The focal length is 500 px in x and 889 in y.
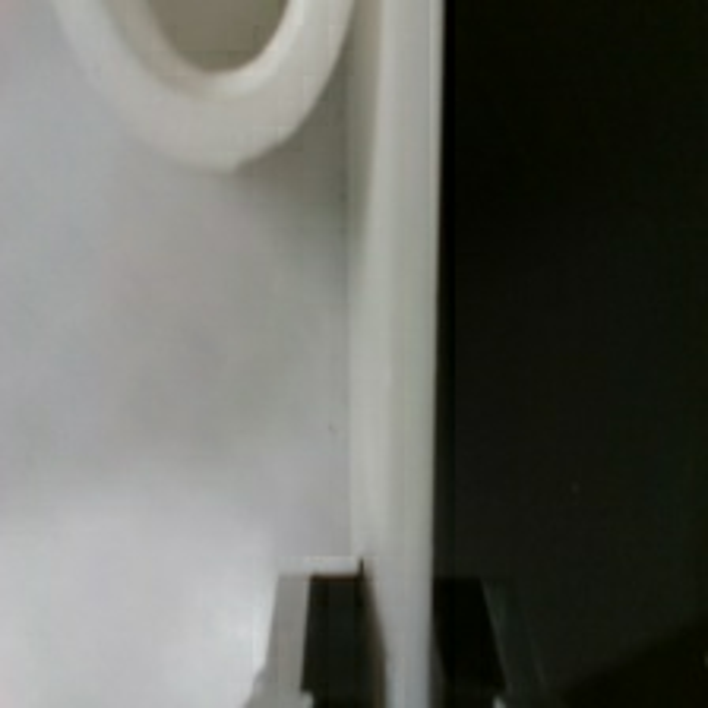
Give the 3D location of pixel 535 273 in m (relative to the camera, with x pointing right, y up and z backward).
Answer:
(0.035, 0.008, -0.100)

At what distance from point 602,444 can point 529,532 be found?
2.0 cm

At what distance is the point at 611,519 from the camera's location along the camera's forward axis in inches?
4.54

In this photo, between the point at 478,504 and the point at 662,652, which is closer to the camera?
the point at 478,504

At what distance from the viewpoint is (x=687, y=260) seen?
0.357 ft

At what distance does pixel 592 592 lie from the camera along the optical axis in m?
0.12

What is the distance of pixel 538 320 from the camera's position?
10.2 centimetres

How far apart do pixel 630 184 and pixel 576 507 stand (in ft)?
0.13

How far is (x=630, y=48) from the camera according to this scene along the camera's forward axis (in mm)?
97

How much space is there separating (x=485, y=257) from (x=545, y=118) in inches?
0.72

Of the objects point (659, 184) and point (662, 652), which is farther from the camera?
point (662, 652)

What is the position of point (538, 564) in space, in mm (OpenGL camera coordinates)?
(40, -27, -111)

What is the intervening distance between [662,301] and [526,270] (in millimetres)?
34

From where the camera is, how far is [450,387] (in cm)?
10.0

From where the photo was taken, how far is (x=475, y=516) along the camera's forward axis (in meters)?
0.10

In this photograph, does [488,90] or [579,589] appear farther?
[579,589]

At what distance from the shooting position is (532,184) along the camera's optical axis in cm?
9.7

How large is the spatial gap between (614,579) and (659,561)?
13 mm

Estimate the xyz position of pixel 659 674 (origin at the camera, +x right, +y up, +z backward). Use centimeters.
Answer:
(7.6, -4.7, -12.7)

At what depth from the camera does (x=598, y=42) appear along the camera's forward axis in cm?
9.6
